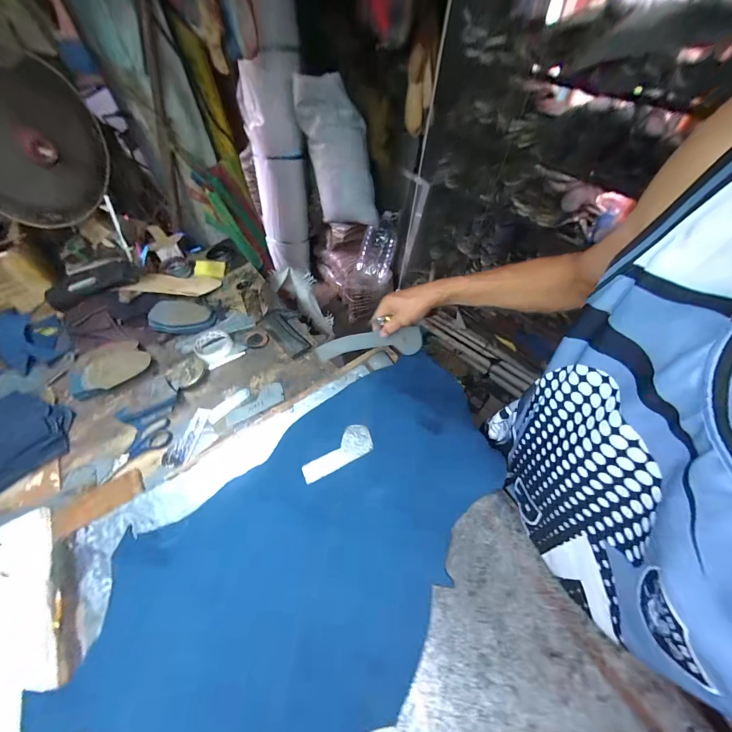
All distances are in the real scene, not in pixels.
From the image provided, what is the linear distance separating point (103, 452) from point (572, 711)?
842mm

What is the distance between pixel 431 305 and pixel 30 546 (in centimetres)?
76.7

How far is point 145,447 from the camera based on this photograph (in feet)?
2.031

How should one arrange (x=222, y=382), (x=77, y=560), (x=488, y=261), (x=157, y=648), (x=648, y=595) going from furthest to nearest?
(x=488, y=261) > (x=222, y=382) > (x=77, y=560) > (x=157, y=648) > (x=648, y=595)

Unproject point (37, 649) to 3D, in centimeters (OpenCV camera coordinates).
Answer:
(-45.3, 39.2, 42.4)

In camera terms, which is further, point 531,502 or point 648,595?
point 531,502

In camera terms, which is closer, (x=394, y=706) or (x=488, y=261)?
(x=394, y=706)

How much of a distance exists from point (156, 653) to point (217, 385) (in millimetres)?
448

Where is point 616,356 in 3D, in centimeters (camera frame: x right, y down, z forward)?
(20.5, -0.7, 25.2)

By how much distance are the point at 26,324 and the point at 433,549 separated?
1.104m

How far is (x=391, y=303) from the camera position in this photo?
54.8cm

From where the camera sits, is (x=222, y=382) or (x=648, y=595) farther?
(x=222, y=382)

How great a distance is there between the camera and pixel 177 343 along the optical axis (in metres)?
0.788

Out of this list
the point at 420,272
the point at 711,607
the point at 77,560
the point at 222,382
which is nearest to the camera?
the point at 711,607

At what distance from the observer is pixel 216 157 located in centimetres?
97.4

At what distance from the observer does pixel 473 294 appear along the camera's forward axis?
19.67 inches

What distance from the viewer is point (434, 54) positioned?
3.856 feet

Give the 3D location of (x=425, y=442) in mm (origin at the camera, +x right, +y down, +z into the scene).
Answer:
(106, 137, 548)

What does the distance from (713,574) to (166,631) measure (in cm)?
59.8

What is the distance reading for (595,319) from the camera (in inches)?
10.98

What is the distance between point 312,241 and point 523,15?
1553mm

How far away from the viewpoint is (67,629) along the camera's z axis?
0.441 metres

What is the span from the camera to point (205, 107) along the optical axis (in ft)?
2.950
